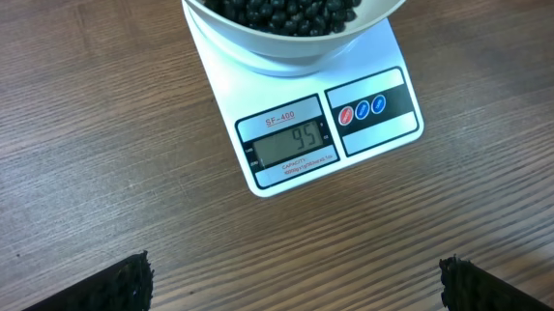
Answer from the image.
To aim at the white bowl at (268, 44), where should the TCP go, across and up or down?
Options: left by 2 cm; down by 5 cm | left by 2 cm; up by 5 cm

left by 2 cm; up by 5 cm

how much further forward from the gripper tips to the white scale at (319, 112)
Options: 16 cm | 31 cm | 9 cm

16 cm

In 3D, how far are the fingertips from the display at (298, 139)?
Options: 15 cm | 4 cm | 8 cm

15 cm

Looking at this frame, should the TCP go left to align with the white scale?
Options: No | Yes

No

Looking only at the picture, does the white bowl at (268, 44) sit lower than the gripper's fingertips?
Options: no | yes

no

